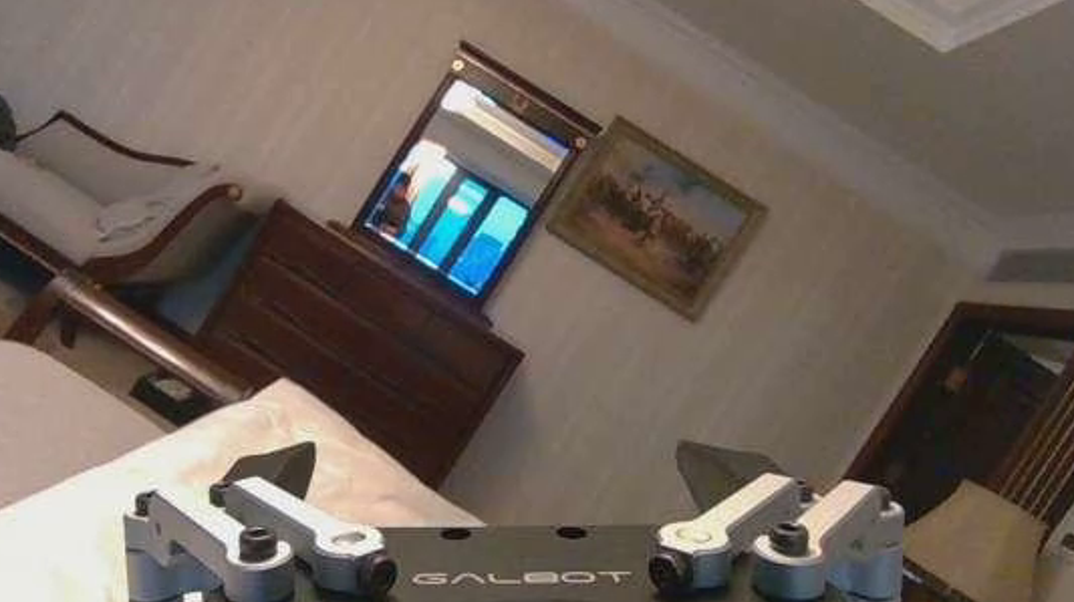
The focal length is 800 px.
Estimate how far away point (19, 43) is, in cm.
360.7
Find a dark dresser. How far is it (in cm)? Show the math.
Position in the image: (319, 311)
Edges: (238, 271), (484, 415)
Span in pixels = sqrt((484 - 238)^2 + (415 - 271)^2) = 285 px
Actual span: about 110.9 cm
Distance = focal length * actual span / span in pixels = 800 * 110.9 / 285 = 311.3 cm
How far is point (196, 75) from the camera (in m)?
3.600
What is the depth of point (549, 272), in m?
3.577
